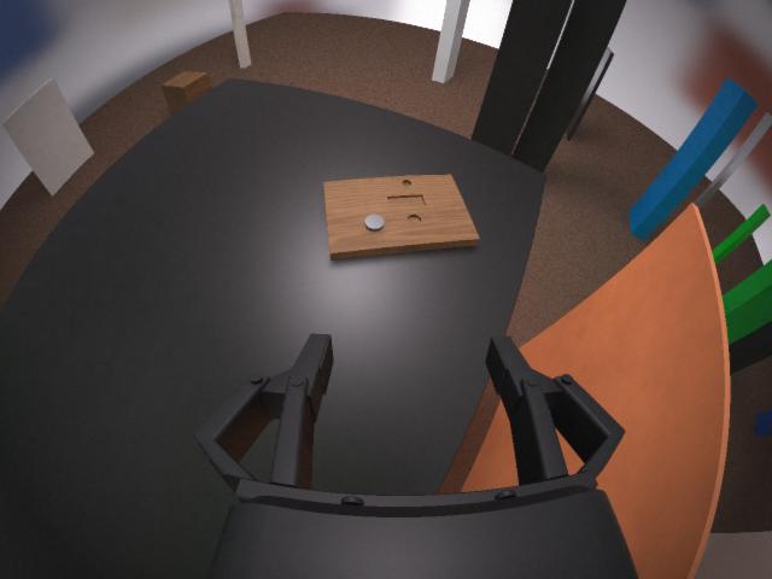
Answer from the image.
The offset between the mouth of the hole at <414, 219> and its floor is 0.2 inches.
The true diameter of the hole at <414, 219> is 0.8 inches.
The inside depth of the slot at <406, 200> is 0.2 inches.
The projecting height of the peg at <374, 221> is 0.3 inches.
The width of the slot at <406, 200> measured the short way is 0.9 inches.
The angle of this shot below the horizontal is 62 deg.
